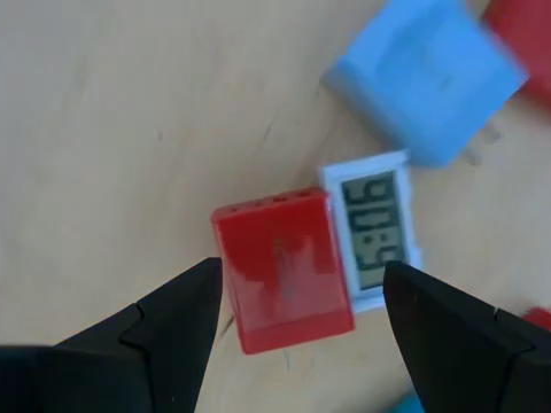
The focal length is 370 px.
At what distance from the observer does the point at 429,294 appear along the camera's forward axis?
0.08 meters

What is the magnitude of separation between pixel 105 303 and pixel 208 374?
57mm

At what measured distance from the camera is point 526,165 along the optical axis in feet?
0.55

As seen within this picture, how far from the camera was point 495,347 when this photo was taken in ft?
0.20

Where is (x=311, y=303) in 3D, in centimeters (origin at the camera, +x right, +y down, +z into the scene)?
(1.3, 3.6, 14.0)

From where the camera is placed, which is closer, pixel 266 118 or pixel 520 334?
pixel 520 334

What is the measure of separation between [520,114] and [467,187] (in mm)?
39

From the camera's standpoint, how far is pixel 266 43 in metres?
0.15

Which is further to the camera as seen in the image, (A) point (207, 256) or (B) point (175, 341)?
(A) point (207, 256)

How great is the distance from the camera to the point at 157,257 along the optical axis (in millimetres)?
158

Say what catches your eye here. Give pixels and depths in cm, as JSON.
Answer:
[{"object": "white-framed number display", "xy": [374, 231], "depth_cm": 15.2}, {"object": "lilac block", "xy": [425, 73], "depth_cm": 13.1}]

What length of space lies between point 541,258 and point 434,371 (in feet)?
0.44

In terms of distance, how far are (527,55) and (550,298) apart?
0.12 metres

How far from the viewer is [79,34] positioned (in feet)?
0.47

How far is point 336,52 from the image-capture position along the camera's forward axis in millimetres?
153

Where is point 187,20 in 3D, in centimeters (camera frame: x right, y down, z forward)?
(-3.5, -7.3, 14.5)

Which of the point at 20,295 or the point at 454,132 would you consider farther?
the point at 20,295

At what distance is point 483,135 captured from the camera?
0.541ft
